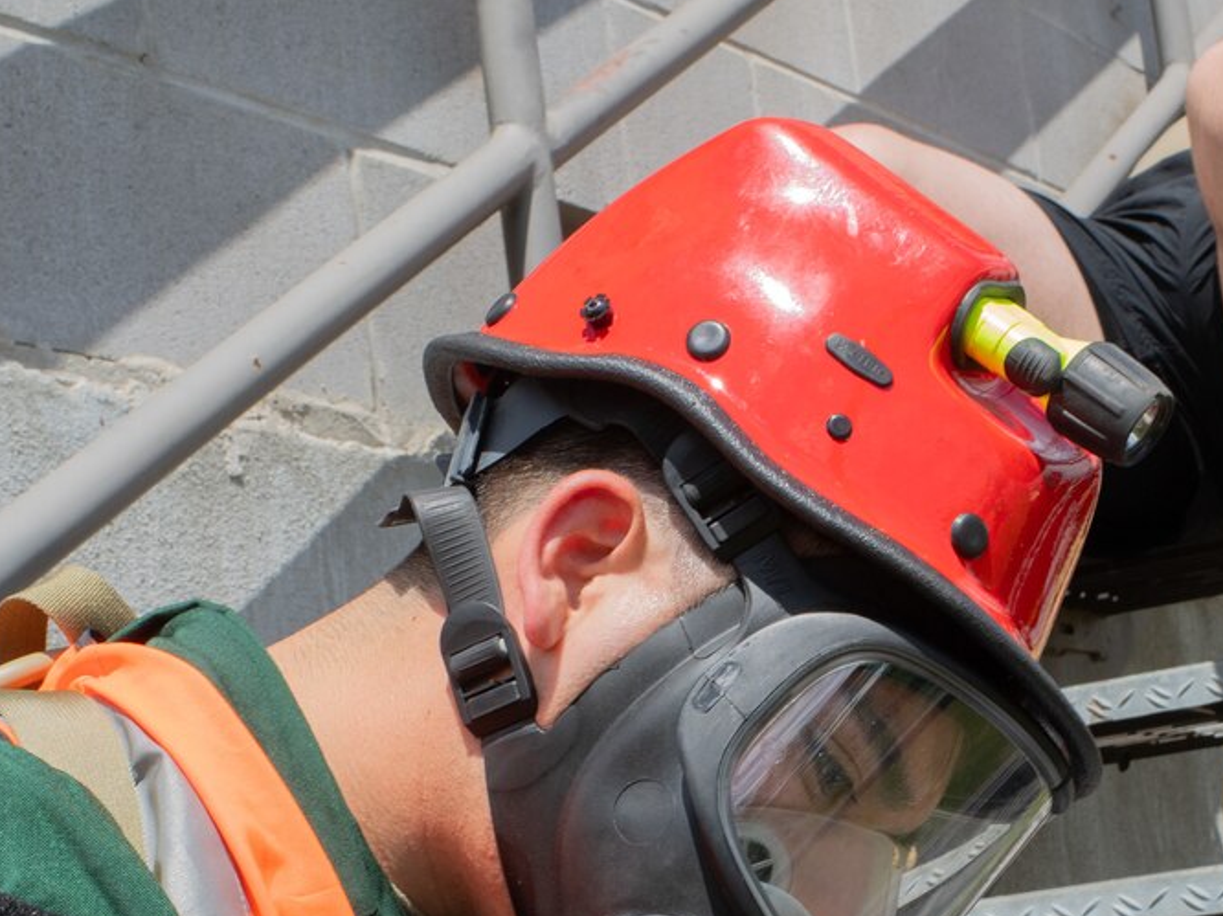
How far apart, point to point, are the red helmet at (819, 377) and the respirator mask lens at (876, 823)?
[A] 0.17 meters [B] 0.09 meters
Answer:
A
Report the depth value at the respirator mask lens at (876, 823).
[A] 1.90 meters [B] 1.34 meters
Answer:
B
farther from camera: the red helmet at (819, 377) than the point at (305, 208)?
[A] Yes [B] No
Answer:
B
